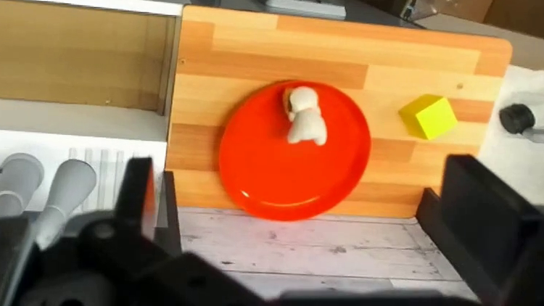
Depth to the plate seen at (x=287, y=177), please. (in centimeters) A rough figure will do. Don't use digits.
Sixty-seven centimetres
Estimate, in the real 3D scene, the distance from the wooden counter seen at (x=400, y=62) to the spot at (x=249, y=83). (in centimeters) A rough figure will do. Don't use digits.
Nineteen centimetres
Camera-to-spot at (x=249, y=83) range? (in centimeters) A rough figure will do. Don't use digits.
Sixty-four centimetres
